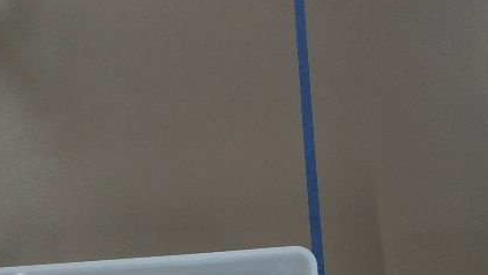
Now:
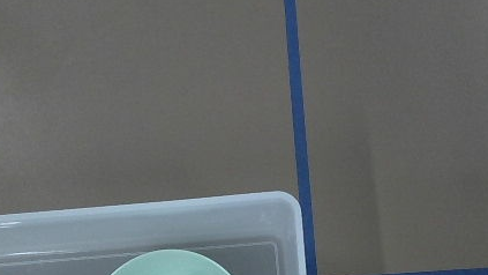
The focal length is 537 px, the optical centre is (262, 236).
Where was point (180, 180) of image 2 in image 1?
[204, 232]
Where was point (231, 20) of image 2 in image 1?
[251, 90]
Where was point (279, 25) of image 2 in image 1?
[295, 95]
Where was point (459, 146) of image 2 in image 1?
[457, 204]
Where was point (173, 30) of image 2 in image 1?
[200, 98]
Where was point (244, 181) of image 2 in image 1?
[261, 234]
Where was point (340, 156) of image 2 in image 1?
[350, 212]
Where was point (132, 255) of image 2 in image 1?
out of view
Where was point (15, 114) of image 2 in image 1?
[56, 171]
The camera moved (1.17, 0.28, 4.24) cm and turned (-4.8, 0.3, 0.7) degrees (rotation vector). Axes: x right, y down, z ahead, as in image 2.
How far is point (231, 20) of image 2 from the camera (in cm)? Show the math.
In image 1: (251, 90)
Lens distortion: small
Corrected for the turn = (251, 90) rotated by (4.8, -0.3, -0.7) degrees = (246, 41)
Parallax in y = 41 − 20 = 21 px
Pixels from centre = 41 − 236 = -195 px
Depth = (focal length × move down − pixels from centre × move ahead) ÷ parallax = (537 × 0.28 − (-195) × 4.24) ÷ 21 = (150.36 − (-826.8)) ÷ 21 = 977.16 ÷ 21 = 46.5 cm
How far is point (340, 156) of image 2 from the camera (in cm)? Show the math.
In image 1: (350, 212)
Lens distortion: small
Corrected for the turn = (350, 212) rotated by (4.8, -0.3, -0.7) degrees = (347, 166)
Parallax in y = 166 − 156 = 10 px
Pixels from centre = 166 − 236 = -70 px
Depth = (focal length × move down − pixels from centre × move ahead) ÷ parallax = (537 × 0.28 − (-70) × 4.24) ÷ 10 = (150.36 − (-296.8)) ÷ 10 = 447.16 ÷ 10 = 44.7 cm
